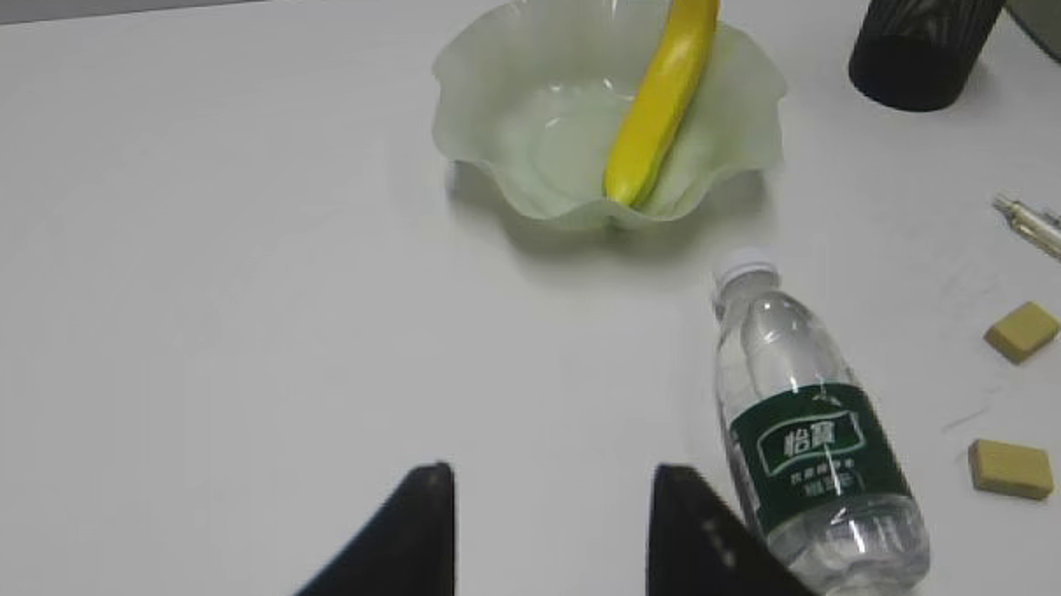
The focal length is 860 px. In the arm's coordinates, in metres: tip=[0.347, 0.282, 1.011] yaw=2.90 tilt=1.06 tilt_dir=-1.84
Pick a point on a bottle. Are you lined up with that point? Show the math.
Bottle: pixel (812, 442)
Spot straight below the gripper: below the image
Gap right in the image ≈ 0.123 m
Gap up in the image ≈ 0.135 m
Image right, in the arm's axes = (cos(yaw), sin(yaw)) = (cos(2.90), sin(2.90)) = (-0.971, 0.239)
Image up, in the arm's axes = (-sin(yaw), cos(yaw)) = (-0.239, -0.971)
Move = gap right * image right + gap up * image up = 0.123 * (-0.971, 0.239) + 0.135 * (-0.239, -0.971) = (-0.152, -0.102) m
Goal = tip + move = (0.347, 0.282) + (-0.152, -0.102) = (0.195, 0.180) m
Distance to move = sqrt((-0.152)^2 + (-0.102)^2) = 0.183 m
Lined up (within 0.02 m)? 0.183 >= 0.02, so no
